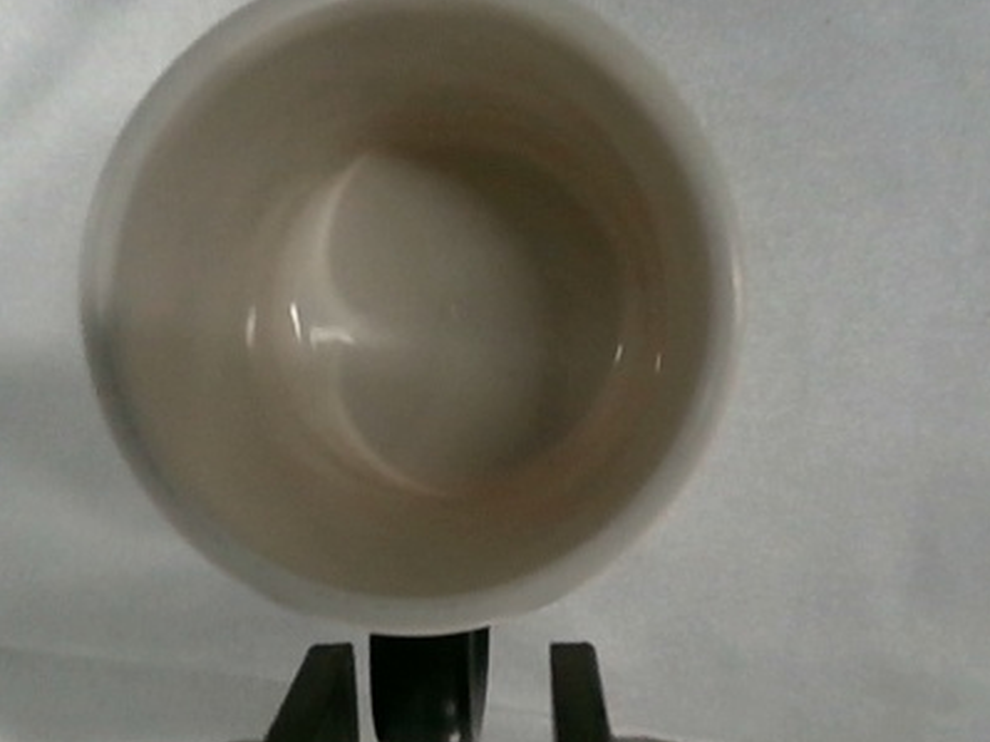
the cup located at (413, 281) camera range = 22 cm
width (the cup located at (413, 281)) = 11 cm
